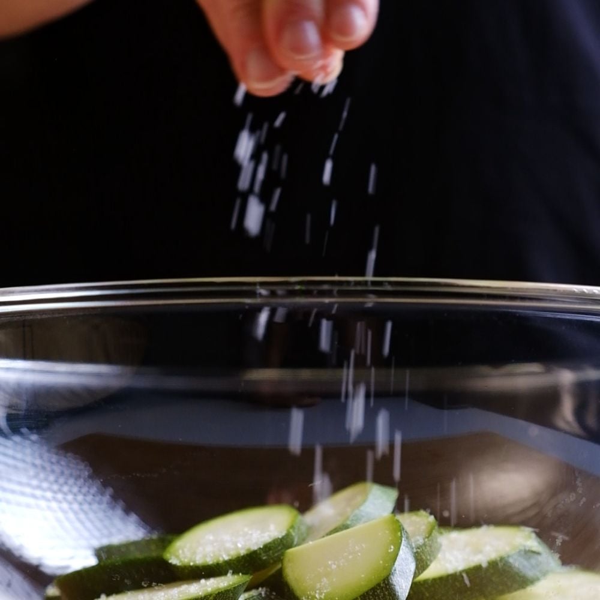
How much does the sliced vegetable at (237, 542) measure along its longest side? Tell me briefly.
Around 4.7 centimeters long.
